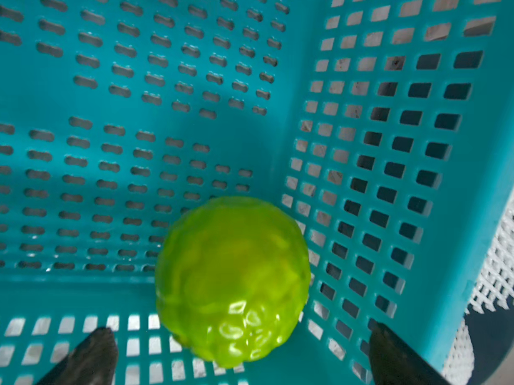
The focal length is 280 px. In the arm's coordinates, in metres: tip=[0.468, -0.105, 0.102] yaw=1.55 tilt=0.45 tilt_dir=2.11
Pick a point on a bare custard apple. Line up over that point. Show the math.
Bare custard apple: at (231, 280)
Going straight down, the gripper lands at: (231, 315)
Offset right in the picture ≈ 0.002 m
Offset up in the picture ≈ 0.011 m
Picture right, in the arm's axes = (cos(yaw), sin(yaw)) = (cos(1.55), sin(1.55)) = (0.021, 1.000)
Picture up, in the arm's axes = (-sin(yaw), cos(yaw)) = (-1.000, 0.021)
Move = offset right * picture right + offset up * picture up = 0.002 * (0.021, 1.000) + 0.011 * (-1.000, 0.021) = (-0.011, 0.002) m
New position = tip + move = (0.468, -0.105) + (-0.011, 0.002) = (0.457, -0.103) m
Length of the move = sqrt((-0.011)^2 + 0.002^2) = 0.011 m
Lined up before moving (within 0.02 m)? 0.011 < 0.02, so yes
